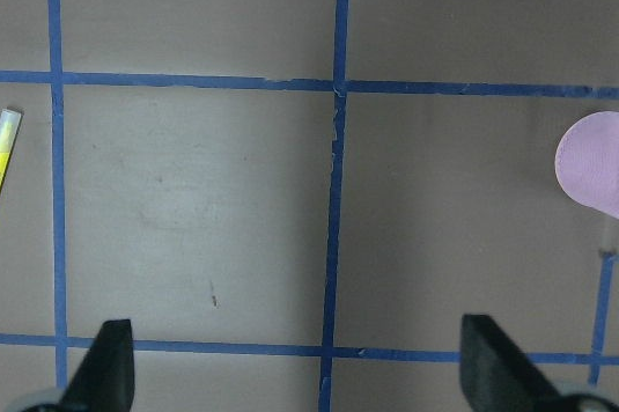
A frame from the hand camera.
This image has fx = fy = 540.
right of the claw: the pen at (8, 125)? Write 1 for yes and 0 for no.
0

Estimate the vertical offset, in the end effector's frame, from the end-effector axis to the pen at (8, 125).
3.3 cm up

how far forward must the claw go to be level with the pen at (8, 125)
30.2 cm

